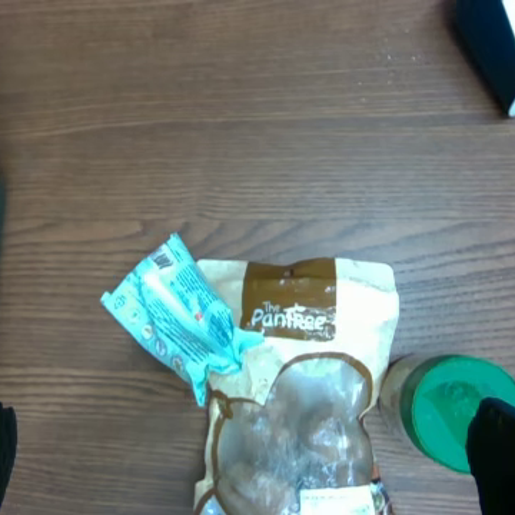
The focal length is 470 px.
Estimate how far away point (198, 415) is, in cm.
35.5
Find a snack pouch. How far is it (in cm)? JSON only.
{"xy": [289, 452], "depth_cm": 31.2}
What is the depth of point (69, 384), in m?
0.369
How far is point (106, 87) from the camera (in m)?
0.418
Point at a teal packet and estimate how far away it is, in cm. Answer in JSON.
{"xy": [165, 305], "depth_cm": 33.5}
